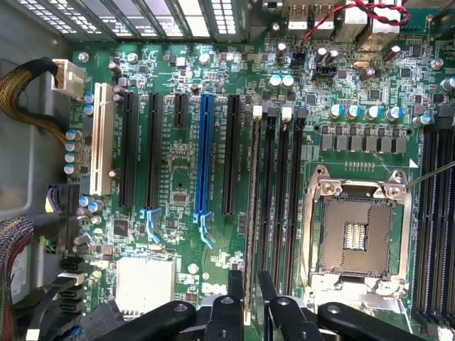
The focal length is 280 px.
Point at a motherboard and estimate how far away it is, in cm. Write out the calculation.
Location: (249, 158)
Edges: (80, 186), (419, 186)
Size in pixels = 419 - 80 = 339 px
Physical size ~ 26.2 cm
Distance from the camera = focal length * physical size / size in pixels = 280 * 26.2 / 339 = 21.6 cm
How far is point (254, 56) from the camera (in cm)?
21.6
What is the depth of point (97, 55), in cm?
22.8
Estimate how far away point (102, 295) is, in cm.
23.0
